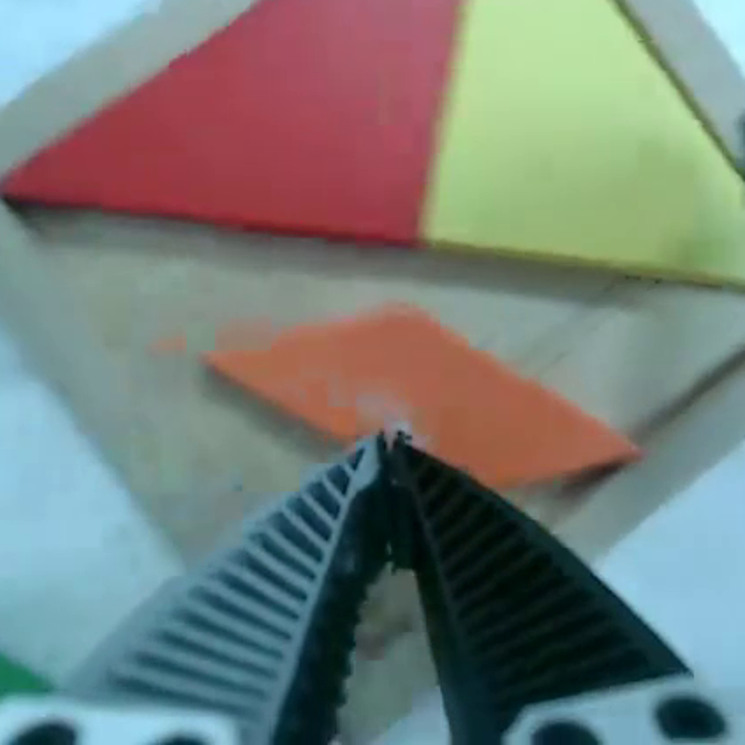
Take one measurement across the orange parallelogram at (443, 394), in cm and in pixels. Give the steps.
True span ≈ 6.7 cm
Opposite edges: (264, 343), (635, 449)
Span in pixels = √((635 − 264)² + (449 − 343)²) = 386 px
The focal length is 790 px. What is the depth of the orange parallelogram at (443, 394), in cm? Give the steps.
Depth = focal length × true span / span in pixels = 790 × 6.7 / 386 = 13.7 cm
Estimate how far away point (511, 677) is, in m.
0.083
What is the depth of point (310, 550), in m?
0.101
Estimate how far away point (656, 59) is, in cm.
13.6
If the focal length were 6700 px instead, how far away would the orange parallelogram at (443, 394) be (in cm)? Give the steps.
Depth = focal length × true span / span in pixels = 6700 × 6.7 / 386 = 116.3 cm
